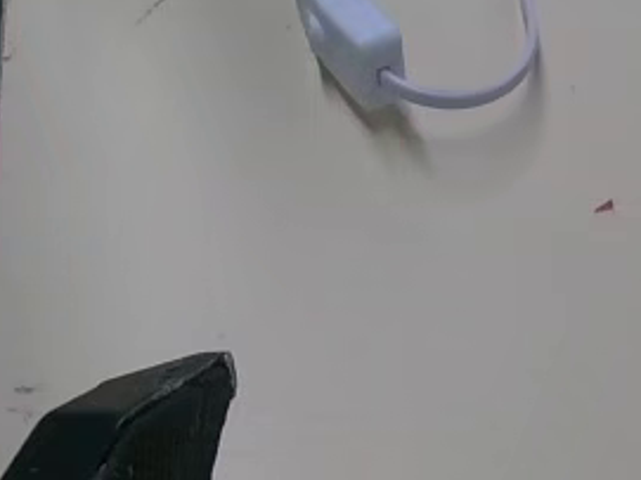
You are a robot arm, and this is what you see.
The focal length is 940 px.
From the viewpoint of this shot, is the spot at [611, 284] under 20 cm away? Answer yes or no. No
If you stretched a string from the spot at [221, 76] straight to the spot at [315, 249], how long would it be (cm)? 6.9 cm
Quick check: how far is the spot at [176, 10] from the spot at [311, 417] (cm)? 14.6 cm
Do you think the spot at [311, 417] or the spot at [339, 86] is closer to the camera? The spot at [311, 417]
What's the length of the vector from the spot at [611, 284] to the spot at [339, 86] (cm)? 10.2 cm
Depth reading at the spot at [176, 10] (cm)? 30.7 cm
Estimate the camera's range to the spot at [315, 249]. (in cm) 25.3 cm
